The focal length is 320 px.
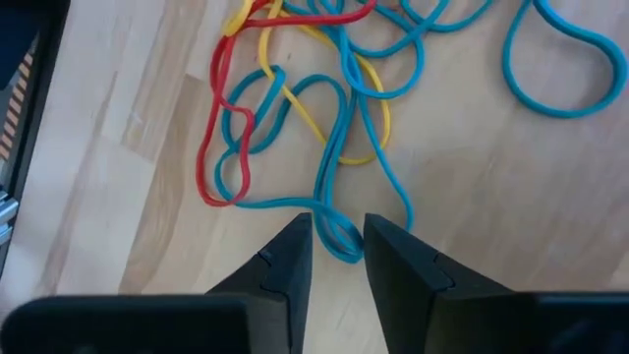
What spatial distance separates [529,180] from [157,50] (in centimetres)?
16.8

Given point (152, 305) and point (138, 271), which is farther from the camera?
point (138, 271)

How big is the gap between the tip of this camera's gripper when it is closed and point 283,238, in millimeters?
32

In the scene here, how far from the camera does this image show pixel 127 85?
0.165 m

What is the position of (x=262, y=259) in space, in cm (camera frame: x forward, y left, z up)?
(7.2, 1.1, -1.9)

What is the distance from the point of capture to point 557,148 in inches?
3.86

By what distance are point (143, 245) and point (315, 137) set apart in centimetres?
10.5

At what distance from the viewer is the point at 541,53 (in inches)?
3.92

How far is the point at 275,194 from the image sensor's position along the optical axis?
13.3 cm

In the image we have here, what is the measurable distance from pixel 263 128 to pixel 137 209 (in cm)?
8.3

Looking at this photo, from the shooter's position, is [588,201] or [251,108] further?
[251,108]

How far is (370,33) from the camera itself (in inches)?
4.65

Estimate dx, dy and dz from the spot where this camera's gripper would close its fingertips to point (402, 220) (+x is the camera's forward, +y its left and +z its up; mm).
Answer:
(6, -21, 2)

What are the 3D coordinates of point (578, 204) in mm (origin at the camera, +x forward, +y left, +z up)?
(96, -80, -9)

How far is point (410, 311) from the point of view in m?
0.071

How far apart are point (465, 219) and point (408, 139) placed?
3.3 centimetres

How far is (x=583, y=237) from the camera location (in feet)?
0.314

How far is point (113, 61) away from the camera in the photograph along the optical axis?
168 mm

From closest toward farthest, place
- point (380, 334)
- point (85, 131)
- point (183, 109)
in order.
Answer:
point (380, 334) → point (183, 109) → point (85, 131)

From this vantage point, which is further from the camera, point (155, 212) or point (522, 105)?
point (155, 212)

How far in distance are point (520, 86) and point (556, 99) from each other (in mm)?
11

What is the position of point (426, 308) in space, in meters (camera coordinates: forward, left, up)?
(0.063, -0.022, -0.026)

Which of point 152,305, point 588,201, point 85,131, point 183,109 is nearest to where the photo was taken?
point 152,305

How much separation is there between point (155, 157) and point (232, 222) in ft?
0.177

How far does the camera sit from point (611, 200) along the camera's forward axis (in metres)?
0.093

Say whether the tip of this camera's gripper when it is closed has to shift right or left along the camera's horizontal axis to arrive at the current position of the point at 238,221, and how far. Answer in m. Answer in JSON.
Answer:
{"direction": "left", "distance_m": 0.043}

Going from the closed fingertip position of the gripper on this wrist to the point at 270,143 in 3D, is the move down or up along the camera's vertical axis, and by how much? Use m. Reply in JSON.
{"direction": "up", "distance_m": 0.032}
